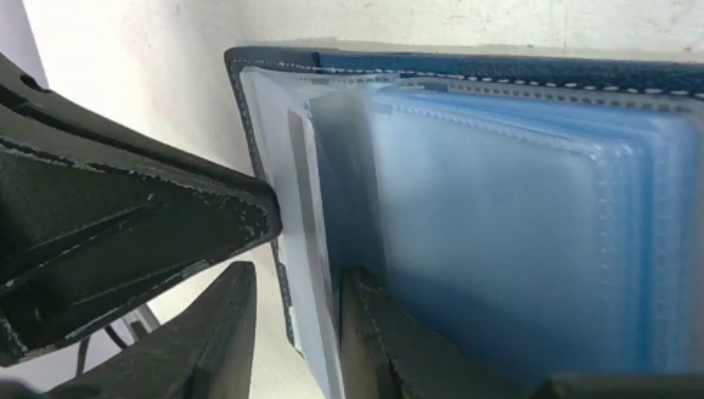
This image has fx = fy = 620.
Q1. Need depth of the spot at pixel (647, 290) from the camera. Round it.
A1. 8 cm.

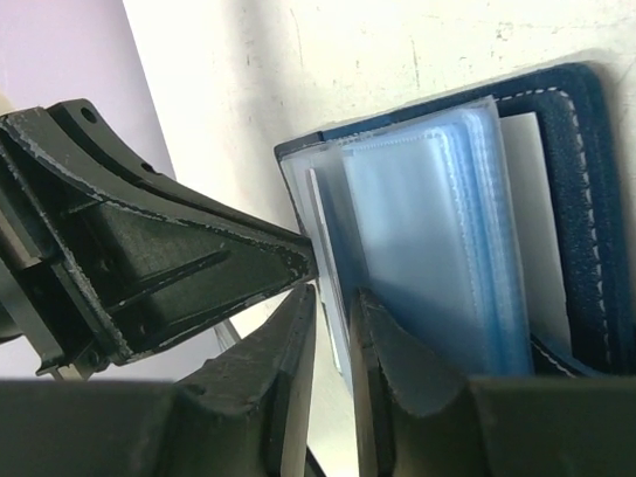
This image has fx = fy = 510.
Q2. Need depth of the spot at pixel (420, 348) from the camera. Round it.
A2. 10 cm.

